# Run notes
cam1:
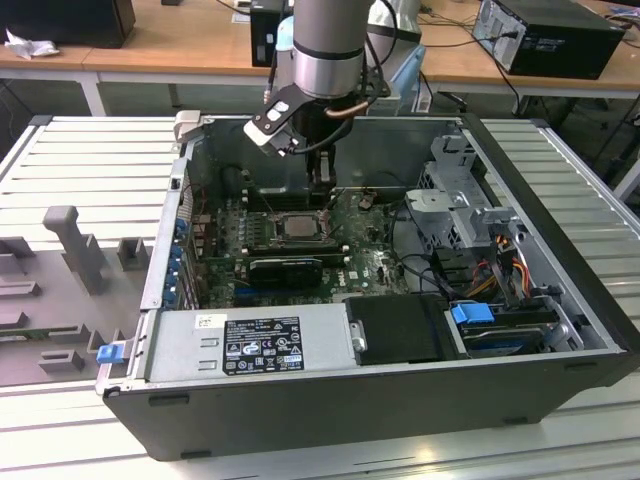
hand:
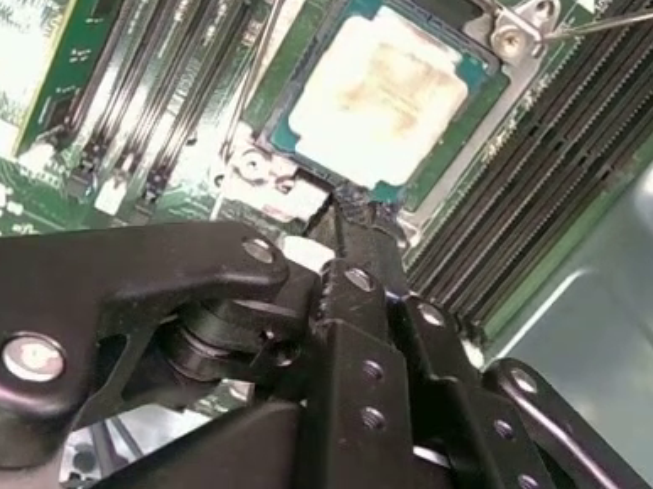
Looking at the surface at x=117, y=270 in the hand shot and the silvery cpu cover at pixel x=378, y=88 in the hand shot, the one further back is the silvery cpu cover at pixel x=378, y=88 in the hand shot.
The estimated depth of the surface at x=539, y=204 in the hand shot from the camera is 22 centimetres.
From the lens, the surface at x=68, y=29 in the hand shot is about 16 centimetres away.
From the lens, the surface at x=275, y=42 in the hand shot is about 20 centimetres away.
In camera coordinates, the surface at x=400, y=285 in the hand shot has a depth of 14 centimetres.
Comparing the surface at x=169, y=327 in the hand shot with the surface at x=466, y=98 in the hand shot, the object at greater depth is the surface at x=466, y=98 in the hand shot.
